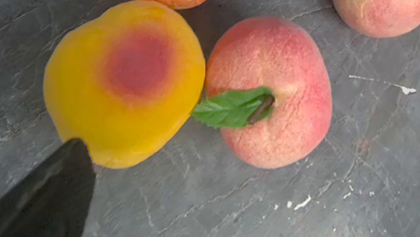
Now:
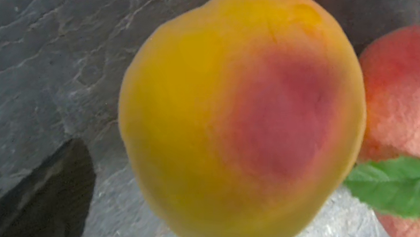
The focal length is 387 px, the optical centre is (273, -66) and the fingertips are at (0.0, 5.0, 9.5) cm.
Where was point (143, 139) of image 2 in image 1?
[56, 96]
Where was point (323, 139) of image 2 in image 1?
[164, 75]
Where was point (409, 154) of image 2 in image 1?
[231, 89]
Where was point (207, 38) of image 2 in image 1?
[92, 31]
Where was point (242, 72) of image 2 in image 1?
[113, 46]
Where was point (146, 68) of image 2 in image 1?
[57, 53]
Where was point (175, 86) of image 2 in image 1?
[74, 60]
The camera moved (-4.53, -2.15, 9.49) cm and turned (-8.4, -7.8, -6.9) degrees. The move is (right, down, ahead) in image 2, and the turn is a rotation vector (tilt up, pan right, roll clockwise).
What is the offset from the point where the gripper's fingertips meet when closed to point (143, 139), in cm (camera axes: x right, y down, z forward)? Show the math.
Same point in image 1: (56, 96)
Lens distortion: small
Corrected for the turn = (56, 96) rotated by (8.4, 7.8, 6.9) degrees = (116, 4)
Disparity in y = 4 - 139 = -135 px
Pixels from centre = 4 - (-66) = 70 px
Depth = (focal length * move down - pixels from centre * move ahead) / disparity = (387 * (-2.15) - 70 * 9.49) / (-135) = (-832.05 - 664.3) / (-135) = -1496.35 / (-135) = 11.1 cm
Right of the camera ~ -3.7 cm
Down from the camera ~ 5.5 cm
From the fingertips = (right, down, depth) - fingertips = (-3.7, 5.5, 11.1) - (0.0, 5.0, 9.5) = (-3.7, 0.5, 1.6) cm
Between the fingers? maybe
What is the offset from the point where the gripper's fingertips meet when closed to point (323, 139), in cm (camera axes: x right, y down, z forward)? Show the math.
Same point in image 1: (164, 75)
Lens distortion: small
Corrected for the turn = (164, 75) rotated by (8.4, 7.8, 6.9) degrees = (210, 1)
Disparity in y = 1 - 139 = -138 px
Pixels from centre = 1 - (-66) = 67 px
Depth = (focal length * move down - pixels from centre * move ahead) / disparity = (387 * (-2.15) - 67 * 9.49) / (-138) = (-832.05 - 635.83) / (-138) = -1467.88 / (-138) = 10.6 cm
Right of the camera ~ 1.4 cm
Down from the camera ~ 5.3 cm
From the fingertips = (right, down, depth) - fingertips = (1.4, 5.3, 10.6) - (0.0, 5.0, 9.5) = (1.4, 0.3, 1.1) cm
Between the fingers? maybe
